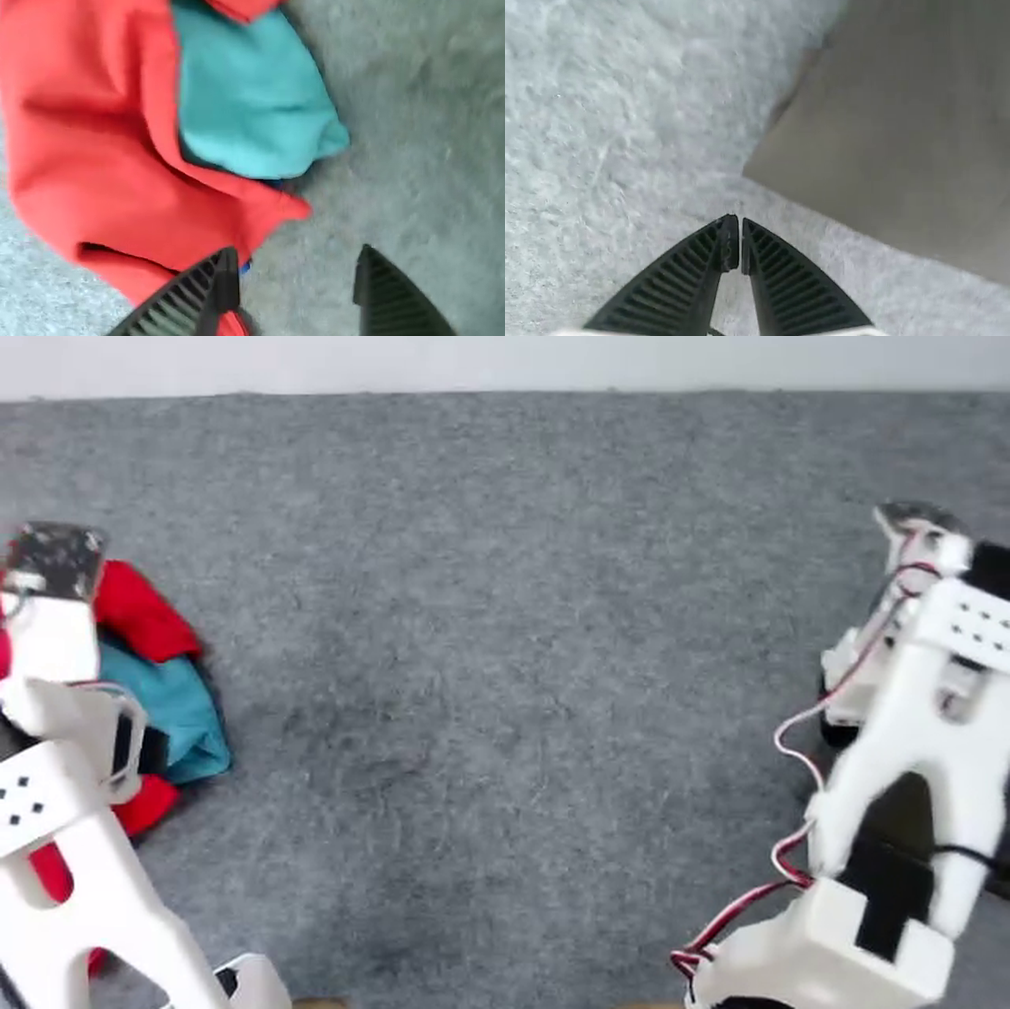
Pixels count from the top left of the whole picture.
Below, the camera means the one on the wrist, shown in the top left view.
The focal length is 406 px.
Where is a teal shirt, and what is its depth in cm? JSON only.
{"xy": [246, 109], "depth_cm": 20.8}
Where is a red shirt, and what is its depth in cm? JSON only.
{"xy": [75, 127], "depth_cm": 17.5}
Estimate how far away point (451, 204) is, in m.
0.228
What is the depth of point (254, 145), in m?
0.197
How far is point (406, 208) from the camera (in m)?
0.233
